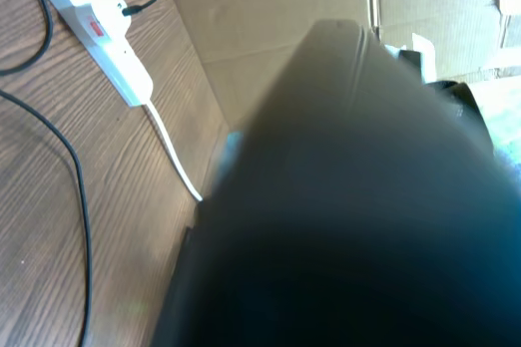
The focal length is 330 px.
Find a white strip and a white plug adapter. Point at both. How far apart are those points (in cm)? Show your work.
White strip: pixel (149, 106), depth ≈ 52.7 cm
White plug adapter: pixel (98, 22), depth ≈ 38.1 cm
Offset across the image ≈ 7.1 cm
Depth offset = 52.7 - 38.1 = 14.6 cm
Distance = √(offset across the image² + depth offset²) = √(7.1² + 14.6²) = 16.2 cm
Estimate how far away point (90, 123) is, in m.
0.404
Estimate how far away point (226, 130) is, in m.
0.910
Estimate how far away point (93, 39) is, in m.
0.397
